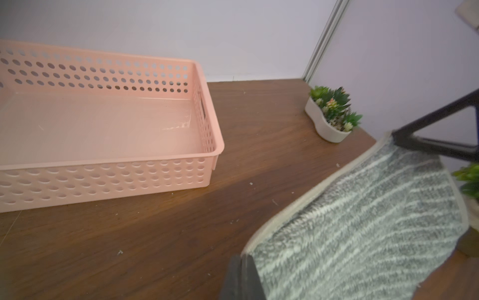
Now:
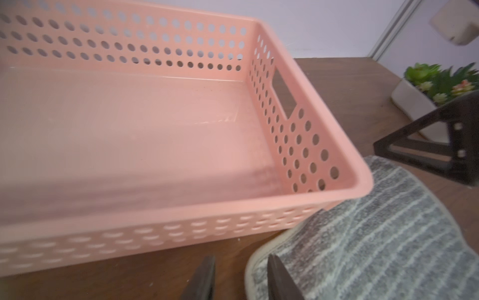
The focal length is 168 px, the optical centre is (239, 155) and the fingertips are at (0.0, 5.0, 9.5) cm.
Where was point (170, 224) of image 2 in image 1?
[120, 164]
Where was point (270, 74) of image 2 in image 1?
[199, 94]
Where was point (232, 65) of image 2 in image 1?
[181, 89]
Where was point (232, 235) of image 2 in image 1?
[166, 188]
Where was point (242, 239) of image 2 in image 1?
[174, 193]
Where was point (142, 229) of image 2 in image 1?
[104, 167]
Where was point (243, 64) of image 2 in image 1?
[189, 88]
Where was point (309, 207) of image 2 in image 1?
[200, 160]
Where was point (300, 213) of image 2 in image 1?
[199, 165]
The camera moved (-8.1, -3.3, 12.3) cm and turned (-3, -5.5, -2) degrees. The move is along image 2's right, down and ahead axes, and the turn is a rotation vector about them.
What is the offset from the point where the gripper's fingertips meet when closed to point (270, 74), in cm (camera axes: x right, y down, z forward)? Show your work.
Match in image 1: (199, 94)
Lens distortion: small
With the camera's turn undone = (199, 94) rotated by (3, 5.5, 2) degrees = (217, 84)
Shift in x = 217 - 270 = -53 px
Pixels from centre = 217 - 239 = -22 px
Depth = (focal length × move right - pixels from centre × move ahead) / shift = (168 × (-8.1) - (-22) × 12.3) / (-53) = (-1360.8 - (-270.6)) / (-53) = -1090.2 / (-53) = 20.6 cm
Right of the camera ≈ 3.8 cm
Down from the camera ≈ -9.4 cm
From the fingertips = (right, down, depth) - fingertips = (3.8, -9.4, 20.6) - (0.0, 5.0, 9.5) = (3.8, -14.4, 11.1) cm
Would the fingertips close on that exact spot? no
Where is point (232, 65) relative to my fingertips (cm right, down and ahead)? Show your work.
Match in image 1: (181, 89)
Lens distortion: small
With the camera's turn undone = (181, 89) rotated by (3, 5.5, 2) degrees = (200, 79)
Shift in x = 200 - 232 = -32 px
Pixels from centre = 200 - 239 = -39 px
Depth = (focal length × move right - pixels from centre × move ahead) / shift = (168 × (-8.1) - (-39) × 12.3) / (-32) = (-1360.8 - (-479.7)) / (-32) = -881.1 / (-32) = 27.5 cm
Right of the camera ≈ -1.1 cm
Down from the camera ≈ -13.8 cm
From the fingertips = (right, down, depth) - fingertips = (-1.1, -13.8, 27.5) - (0.0, 5.0, 9.5) = (-1.1, -18.8, 18.0) cm
Would the fingertips close on that exact spot? no
